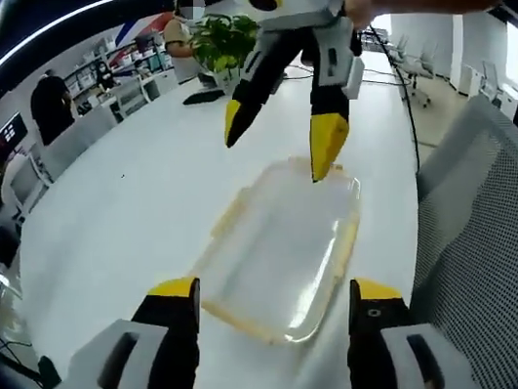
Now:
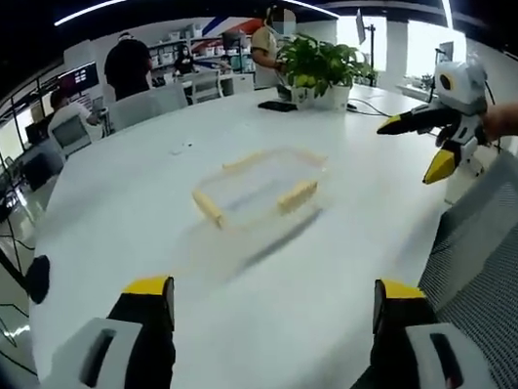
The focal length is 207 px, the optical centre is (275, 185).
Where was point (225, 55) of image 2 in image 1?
[142, 58]
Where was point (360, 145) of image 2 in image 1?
[303, 114]
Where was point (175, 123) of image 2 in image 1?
[106, 151]
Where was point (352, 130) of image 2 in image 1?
[290, 100]
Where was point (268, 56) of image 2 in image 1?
[185, 45]
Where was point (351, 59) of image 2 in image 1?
hidden
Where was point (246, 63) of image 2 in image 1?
[164, 59]
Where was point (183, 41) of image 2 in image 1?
[99, 58]
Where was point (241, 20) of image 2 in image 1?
[151, 18]
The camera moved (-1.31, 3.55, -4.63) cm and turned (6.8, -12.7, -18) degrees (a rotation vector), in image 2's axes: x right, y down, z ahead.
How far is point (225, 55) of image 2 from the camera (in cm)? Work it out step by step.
Same point in image 1: (142, 58)
Lens distortion: too large to triangulate
Depth ≈ 443.5 cm
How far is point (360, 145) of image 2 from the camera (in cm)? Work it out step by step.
Same point in image 1: (303, 114)
Lens distortion: too large to triangulate
Depth ≈ 50.9 cm
